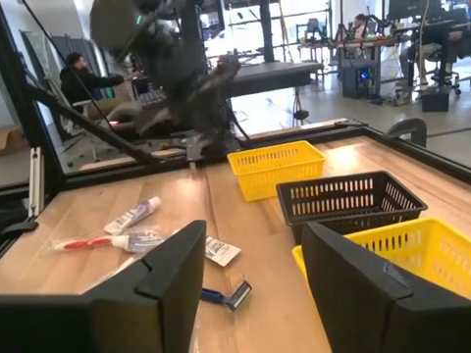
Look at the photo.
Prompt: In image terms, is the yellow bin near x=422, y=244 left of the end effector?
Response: no

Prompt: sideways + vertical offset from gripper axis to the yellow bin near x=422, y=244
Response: Move the gripper 7.2 in right and 4.7 in down.

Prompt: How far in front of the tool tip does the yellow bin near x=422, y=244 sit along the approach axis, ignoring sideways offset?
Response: Around 7.2 in to go.

